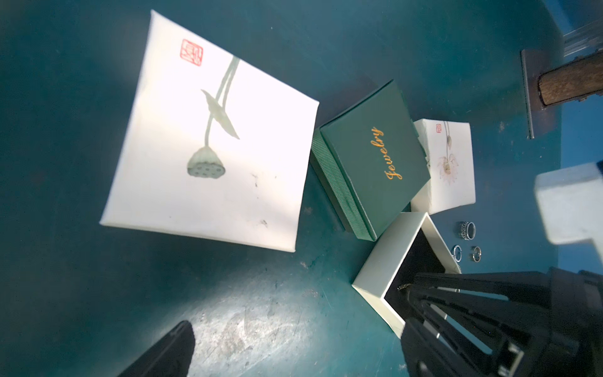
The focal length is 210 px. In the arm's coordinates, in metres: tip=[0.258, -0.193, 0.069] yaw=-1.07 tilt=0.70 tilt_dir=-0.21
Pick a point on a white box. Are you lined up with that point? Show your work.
White box: at (444, 138)
Going straight down, the gripper lands at: (258, 279)
Offset right in the picture ≈ 0.184 m
Offset up in the picture ≈ 0.113 m
Picture right, in the arm's axes = (cos(yaw), sin(yaw)) = (cos(-1.07), sin(-1.07)) = (0.480, -0.877)
Picture up, in the arm's axes = (-sin(yaw), cos(yaw)) = (0.877, 0.480)
Move = offset right × picture right + offset up × picture up = 0.184 × (0.480, -0.877) + 0.113 × (0.877, 0.480) = (0.187, -0.107) m
Target = tip + move = (0.258, -0.193) + (0.187, -0.107) = (0.445, -0.300) m
Length of the move = √(0.187² + (-0.107)²) = 0.215 m
Lined up (within 0.02 m)? 0.215 ≥ 0.02, so no
